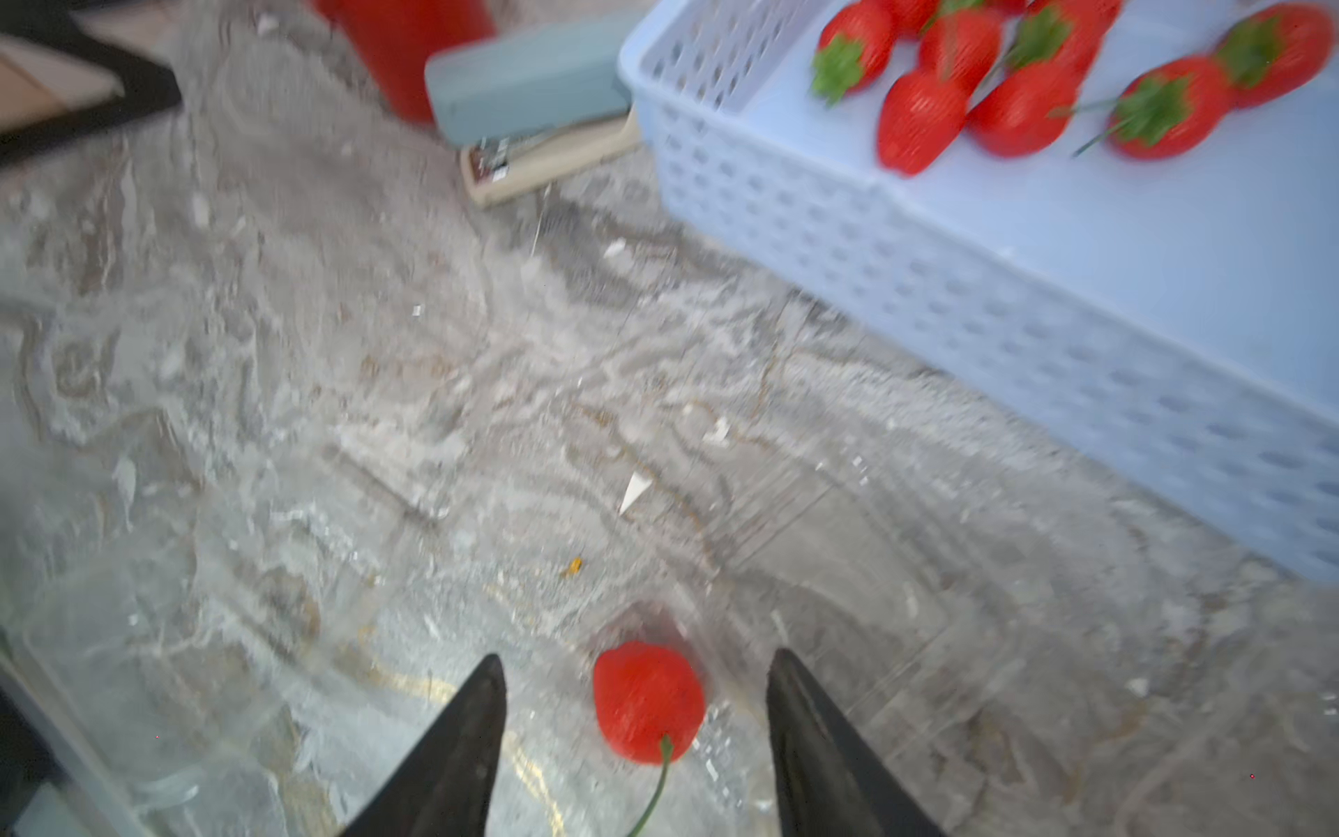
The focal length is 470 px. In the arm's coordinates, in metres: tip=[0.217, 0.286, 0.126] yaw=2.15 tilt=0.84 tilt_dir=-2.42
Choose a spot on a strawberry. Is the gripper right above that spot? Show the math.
Strawberry: at (646, 695)
Going straight down, the gripper lands at: (688, 639)
Error right in the picture: about -0.014 m
Error up in the picture: about -0.016 m
Picture right, in the arm's axes = (cos(yaw), sin(yaw)) = (cos(2.15), sin(2.15)) = (-0.547, 0.837)
Picture up, in the arm's axes = (-sin(yaw), cos(yaw)) = (-0.837, -0.547)
Move = error right * picture right + error up * picture up = -0.014 * (-0.547, 0.837) + (-0.016) * (-0.837, -0.547) = (0.021, -0.003) m
Target = tip + move = (0.217, 0.286) + (0.021, -0.003) = (0.238, 0.283) m
Length of the move = sqrt(0.021^2 + (-0.003)^2) = 0.021 m
Lined up (within 0.02 m)? 0.021 >= 0.02, so no
